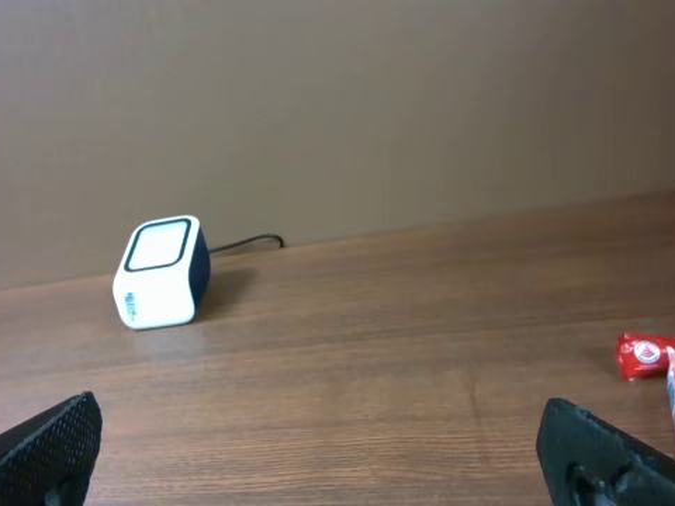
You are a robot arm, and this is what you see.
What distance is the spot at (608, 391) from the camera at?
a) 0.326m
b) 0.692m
a) 0.326m
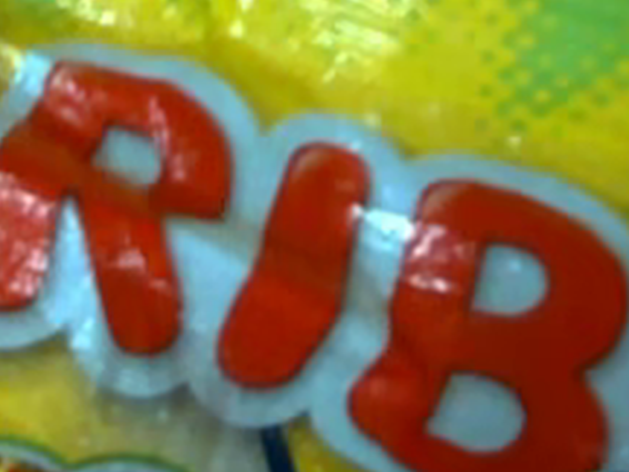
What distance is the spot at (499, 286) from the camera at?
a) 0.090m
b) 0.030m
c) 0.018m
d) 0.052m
a) 0.090m
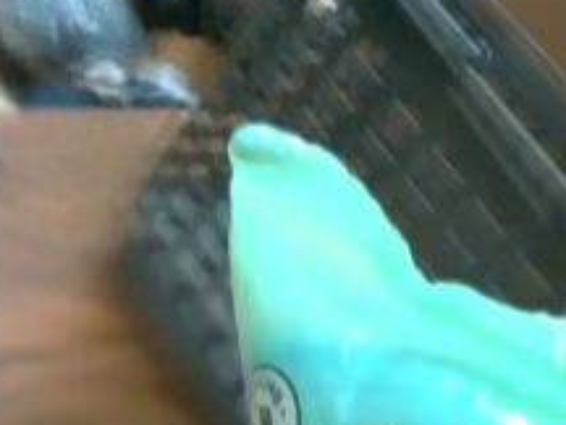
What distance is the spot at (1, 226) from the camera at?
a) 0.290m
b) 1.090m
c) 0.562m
c) 0.562m
